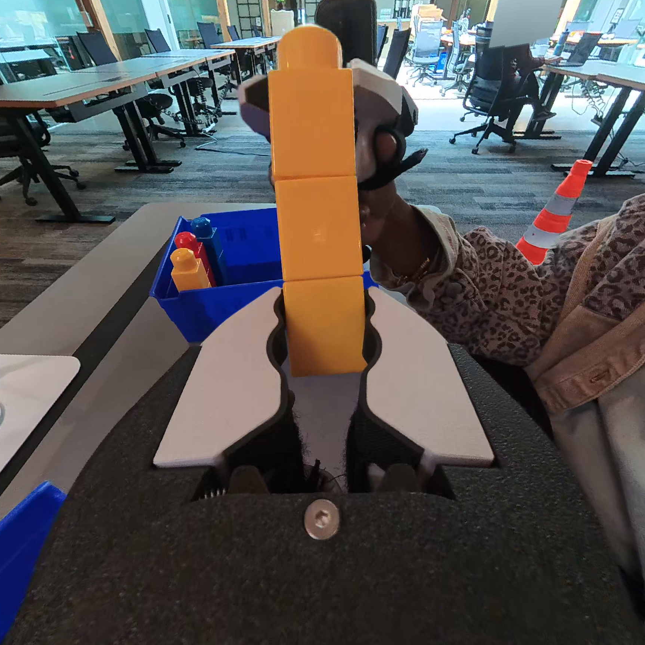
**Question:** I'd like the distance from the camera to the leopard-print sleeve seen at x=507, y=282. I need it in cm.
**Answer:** roughly 33.6 centimetres

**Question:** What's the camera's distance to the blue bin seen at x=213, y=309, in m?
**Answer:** roughly 0.390 metres

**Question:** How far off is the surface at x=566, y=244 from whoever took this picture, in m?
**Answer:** roughly 0.324 metres

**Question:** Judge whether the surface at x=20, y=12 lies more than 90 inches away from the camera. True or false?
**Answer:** true

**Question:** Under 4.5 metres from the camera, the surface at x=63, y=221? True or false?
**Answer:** true

